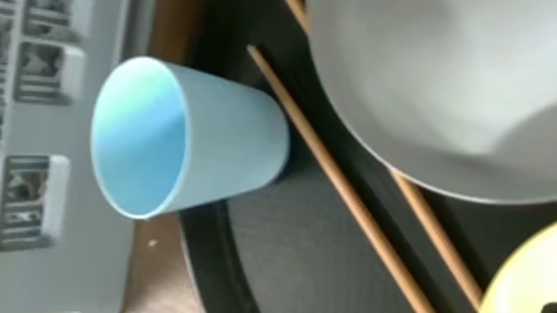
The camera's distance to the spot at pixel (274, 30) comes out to 13 inches.
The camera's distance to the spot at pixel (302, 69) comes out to 12 inches.
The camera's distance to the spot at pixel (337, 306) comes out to 12 inches.
